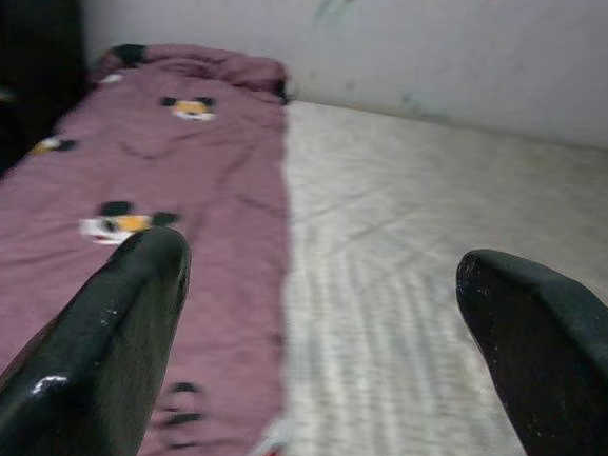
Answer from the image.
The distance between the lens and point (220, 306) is 52.5cm.
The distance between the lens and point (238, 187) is 77.2cm.
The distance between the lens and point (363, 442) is 44.6cm.
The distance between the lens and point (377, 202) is 87.1cm.
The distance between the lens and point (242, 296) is 54.6cm.
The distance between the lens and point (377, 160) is 104.6cm.
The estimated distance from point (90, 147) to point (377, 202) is 56.7cm.
